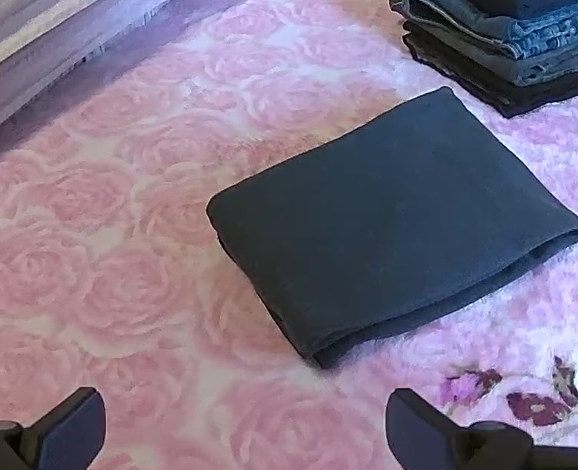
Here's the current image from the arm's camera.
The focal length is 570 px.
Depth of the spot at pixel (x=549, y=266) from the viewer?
About 49.4cm

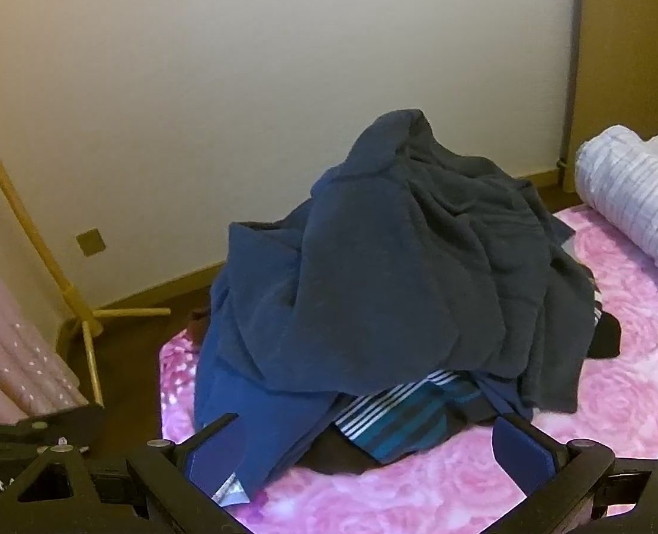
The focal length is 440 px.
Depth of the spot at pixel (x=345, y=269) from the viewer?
About 32.9cm

